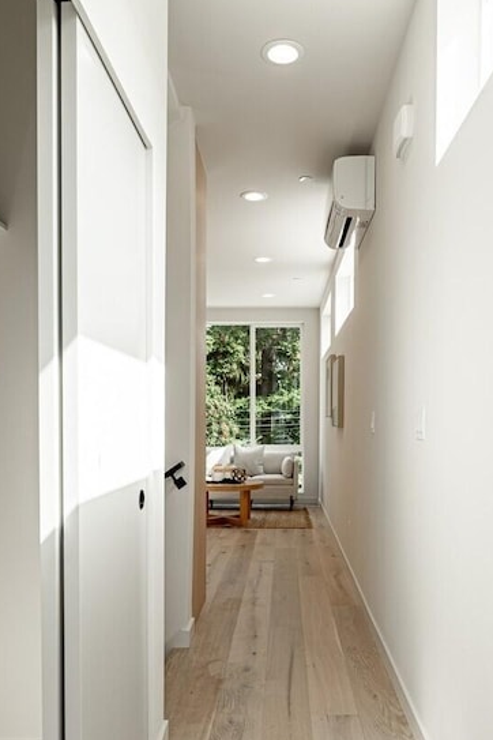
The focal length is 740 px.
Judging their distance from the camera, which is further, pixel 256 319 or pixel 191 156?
pixel 256 319

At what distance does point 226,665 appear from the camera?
3.22 meters

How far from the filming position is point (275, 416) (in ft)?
33.5

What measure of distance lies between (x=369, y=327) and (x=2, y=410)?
2388 mm

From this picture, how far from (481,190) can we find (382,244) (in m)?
1.83

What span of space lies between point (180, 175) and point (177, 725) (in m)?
2.53

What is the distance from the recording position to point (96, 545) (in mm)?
1647

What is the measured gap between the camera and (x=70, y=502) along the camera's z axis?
4.99ft

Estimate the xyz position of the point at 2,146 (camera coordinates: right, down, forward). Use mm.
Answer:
(-749, -680, 2367)

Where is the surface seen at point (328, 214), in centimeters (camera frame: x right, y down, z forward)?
(53, -99, 484)

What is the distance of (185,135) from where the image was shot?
376 centimetres

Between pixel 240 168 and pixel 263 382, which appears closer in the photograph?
pixel 240 168

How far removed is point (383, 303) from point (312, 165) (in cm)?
137

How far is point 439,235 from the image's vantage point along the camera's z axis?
234cm

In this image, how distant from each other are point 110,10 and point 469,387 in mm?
1256

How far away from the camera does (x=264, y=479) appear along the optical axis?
28.9 feet

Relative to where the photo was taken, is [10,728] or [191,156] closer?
[10,728]

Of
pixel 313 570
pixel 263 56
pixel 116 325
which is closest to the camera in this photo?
pixel 116 325

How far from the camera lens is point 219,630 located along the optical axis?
12.3 feet

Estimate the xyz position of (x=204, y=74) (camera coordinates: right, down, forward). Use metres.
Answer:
(-0.18, -1.31, 3.44)

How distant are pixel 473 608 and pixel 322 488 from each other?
7500mm

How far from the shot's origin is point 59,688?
4.91 feet

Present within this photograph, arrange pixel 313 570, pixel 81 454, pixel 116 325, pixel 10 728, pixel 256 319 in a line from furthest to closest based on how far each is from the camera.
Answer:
pixel 256 319 → pixel 313 570 → pixel 10 728 → pixel 116 325 → pixel 81 454
